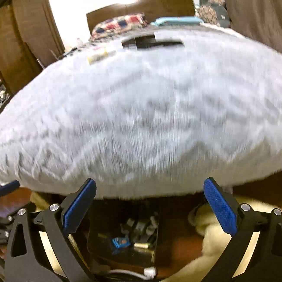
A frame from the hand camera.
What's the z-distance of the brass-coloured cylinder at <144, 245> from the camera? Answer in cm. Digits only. 40.0
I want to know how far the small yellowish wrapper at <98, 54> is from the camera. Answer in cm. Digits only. 29.8
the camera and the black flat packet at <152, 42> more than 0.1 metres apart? Yes.
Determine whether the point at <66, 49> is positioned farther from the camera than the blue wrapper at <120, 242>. Yes.
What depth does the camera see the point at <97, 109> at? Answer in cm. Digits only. 15.0
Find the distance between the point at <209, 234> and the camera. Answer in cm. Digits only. 22.9
